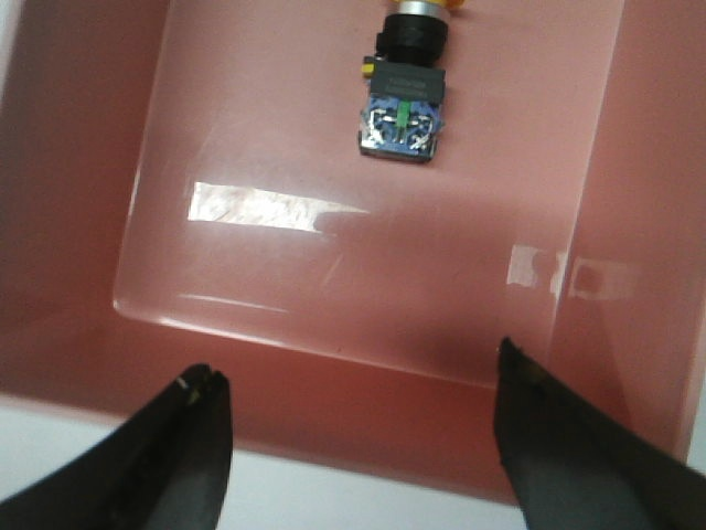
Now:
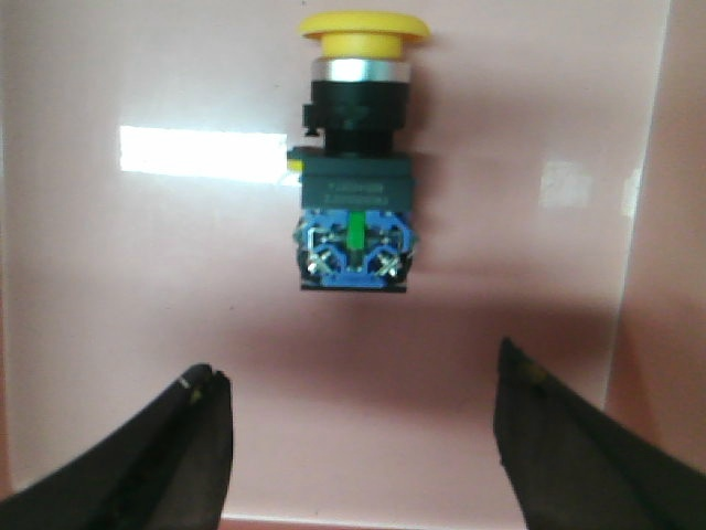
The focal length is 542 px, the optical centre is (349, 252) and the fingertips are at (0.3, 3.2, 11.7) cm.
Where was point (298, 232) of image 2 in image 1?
[364, 112]
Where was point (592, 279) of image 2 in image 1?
[560, 190]
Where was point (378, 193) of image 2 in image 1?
[421, 89]
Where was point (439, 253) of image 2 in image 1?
[453, 158]
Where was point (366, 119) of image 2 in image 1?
[421, 40]
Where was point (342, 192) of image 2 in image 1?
[397, 85]
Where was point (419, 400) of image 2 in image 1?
[427, 274]
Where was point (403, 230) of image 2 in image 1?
[434, 117]
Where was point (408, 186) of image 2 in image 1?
[441, 87]
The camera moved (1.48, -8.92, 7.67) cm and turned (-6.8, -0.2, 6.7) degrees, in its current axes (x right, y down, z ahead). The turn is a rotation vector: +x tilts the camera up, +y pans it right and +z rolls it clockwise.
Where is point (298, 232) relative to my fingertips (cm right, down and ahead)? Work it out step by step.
Same point in image 1: (364, 112)
Lens distortion: small
With the camera's turn undone = (364, 112) rotated by (6.8, 0.2, -6.7) degrees = (346, 40)
Disparity in y = 40 - 232 = -192 px
Pixels from centre = 40 - 252 = -212 px
Depth = (focal length * move down - pixels from centre * move ahead) / disparity = (542 * (-8.92) - (-212) * 7.67) / (-192) = (-4834.64 - (-1626.04)) / (-192) = -3208.6 / (-192) = 16.7 cm
Right of the camera = (x - centre x) * depth / focal length = (298 - 349) * 16.7 / 542 = -1.6 cm
Down from the camera = (y - centre y) * depth / focal length = (232 - 252) * 16.7 / 542 = -0.6 cm
From the fingertips = (right, down, depth) - fingertips = (-1.6, -0.6, 16.7) - (0.3, 3.2, 11.7) = (-1.9, -3.8, 5.0) cm
Between the fingers? no
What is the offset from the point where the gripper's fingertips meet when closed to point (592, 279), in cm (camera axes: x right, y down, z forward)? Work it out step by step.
Same point in image 1: (560, 190)
Lens distortion: small
With the camera's turn undone = (560, 190) rotated by (6.8, 0.2, -6.7) degrees = (555, 98)
Disparity in y = 98 - 279 = -181 px
Pixels from centre = 98 - 252 = -154 px
Depth = (focal length * move down - pixels from centre * move ahead) / disparity = (542 * (-8.92) - (-154) * 7.67) / (-181) = (-4834.64 - (-1181.18)) / (-181) = -3653.46 / (-181) = 20.2 cm
Right of the camera = (x - centre x) * depth / focal length = (592 - 349) * 20.2 / 542 = 9.1 cm
Down from the camera = (y - centre y) * depth / focal length = (279 - 252) * 20.2 / 542 = 1.0 cm
From the fingertips = (right, down, depth) - fingertips = (9.1, 1.0, 20.2) - (0.3, 3.2, 11.7) = (8.8, -2.2, 8.5) cm
Between the fingers? no
